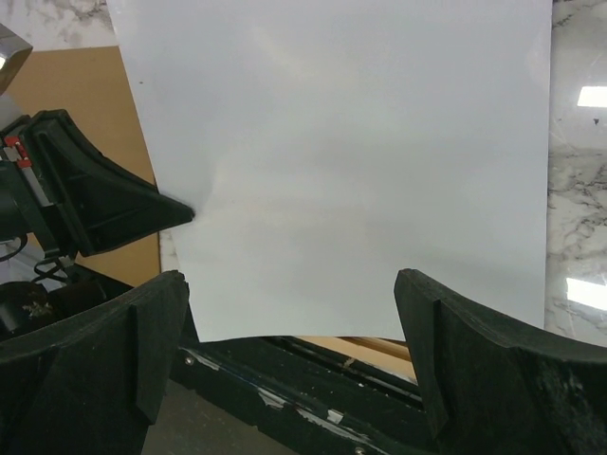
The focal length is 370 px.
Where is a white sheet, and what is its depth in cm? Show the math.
Pixel: (348, 142)
Edge pixels: (155, 170), (546, 170)
Apparent size = 546 - 155 = 391 px
Actual size: about 29.5 cm
Depth = focal length * actual size / apparent size = 370 * 29.5 / 391 = 27.9 cm
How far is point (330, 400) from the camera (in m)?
0.388
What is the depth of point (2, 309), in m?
0.430
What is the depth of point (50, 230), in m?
0.255
